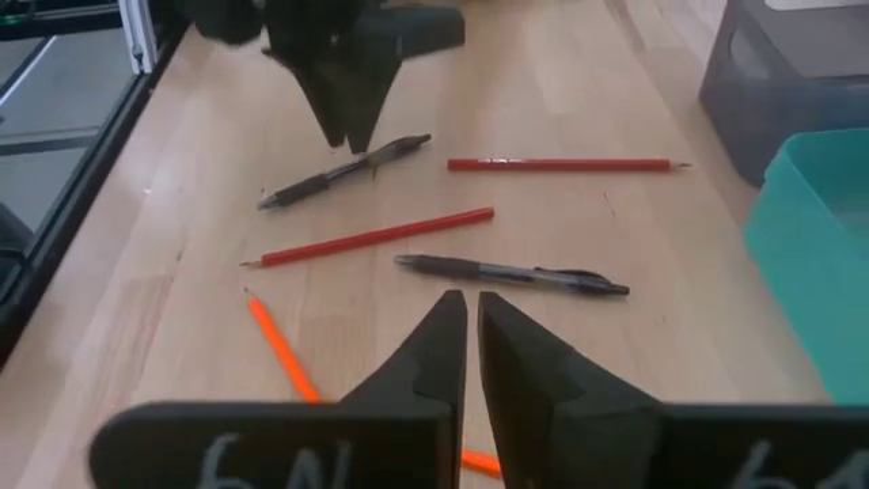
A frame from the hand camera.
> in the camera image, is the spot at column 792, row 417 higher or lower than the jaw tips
In the camera image, the spot at column 792, row 417 appears lower than the jaw tips.
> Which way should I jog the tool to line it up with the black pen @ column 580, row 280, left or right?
From what I can see, right.
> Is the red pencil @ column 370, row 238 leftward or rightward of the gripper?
Pretty sure it's left.
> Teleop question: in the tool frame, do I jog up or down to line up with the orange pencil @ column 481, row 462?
Go down.
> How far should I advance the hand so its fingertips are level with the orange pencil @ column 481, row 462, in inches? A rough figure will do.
Close to 3 in.
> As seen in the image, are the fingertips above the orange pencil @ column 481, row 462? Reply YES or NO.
YES.
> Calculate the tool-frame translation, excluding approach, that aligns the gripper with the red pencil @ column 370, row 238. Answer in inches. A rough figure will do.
Shift 2 in left and 2 in down.
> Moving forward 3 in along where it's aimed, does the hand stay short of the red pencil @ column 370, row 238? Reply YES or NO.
YES
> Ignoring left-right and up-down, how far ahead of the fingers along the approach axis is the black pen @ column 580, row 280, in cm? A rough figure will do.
15 cm or so.
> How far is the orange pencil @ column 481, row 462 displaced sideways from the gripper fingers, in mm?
Roughly 13 mm right.
